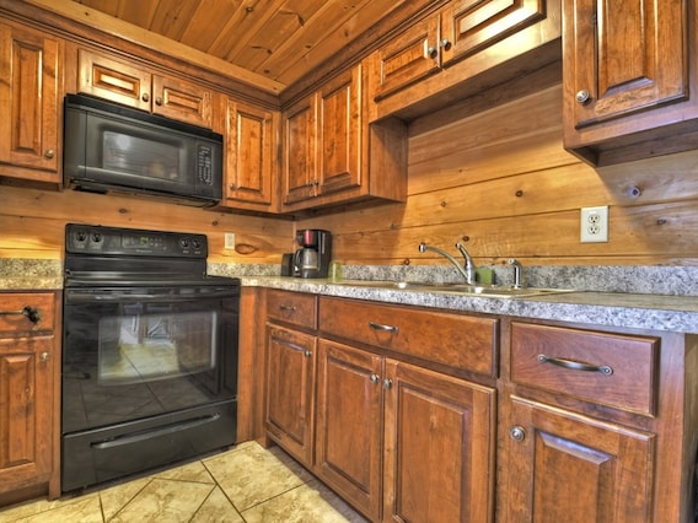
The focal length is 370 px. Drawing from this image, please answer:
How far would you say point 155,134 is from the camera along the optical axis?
1882 millimetres

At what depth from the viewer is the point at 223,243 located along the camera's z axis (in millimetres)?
2385

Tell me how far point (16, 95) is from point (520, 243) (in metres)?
2.23

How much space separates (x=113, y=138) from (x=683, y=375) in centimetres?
220

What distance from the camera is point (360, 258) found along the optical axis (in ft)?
7.20

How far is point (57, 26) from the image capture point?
164cm

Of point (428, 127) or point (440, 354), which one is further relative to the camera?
point (428, 127)

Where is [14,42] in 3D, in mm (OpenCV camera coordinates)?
(-1447, -948, 1564)

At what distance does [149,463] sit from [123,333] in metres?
0.61

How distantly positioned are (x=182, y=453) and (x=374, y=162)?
5.51ft

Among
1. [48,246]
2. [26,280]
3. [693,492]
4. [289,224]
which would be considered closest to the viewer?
[693,492]

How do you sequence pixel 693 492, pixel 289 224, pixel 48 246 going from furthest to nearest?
pixel 289 224
pixel 48 246
pixel 693 492

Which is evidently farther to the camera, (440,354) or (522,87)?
(522,87)

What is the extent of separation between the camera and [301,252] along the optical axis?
91.9 inches

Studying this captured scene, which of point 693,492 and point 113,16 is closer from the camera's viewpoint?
point 693,492

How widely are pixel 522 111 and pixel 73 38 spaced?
203cm

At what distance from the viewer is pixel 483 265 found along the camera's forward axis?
62.8 inches

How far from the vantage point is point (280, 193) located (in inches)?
93.6

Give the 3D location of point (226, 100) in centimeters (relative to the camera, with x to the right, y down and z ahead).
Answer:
(-72, -95, 217)

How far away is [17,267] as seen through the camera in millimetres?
1752

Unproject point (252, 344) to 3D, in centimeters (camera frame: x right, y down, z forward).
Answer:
(-52, 45, 198)

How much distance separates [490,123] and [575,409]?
121 centimetres

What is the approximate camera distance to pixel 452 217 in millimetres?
1735
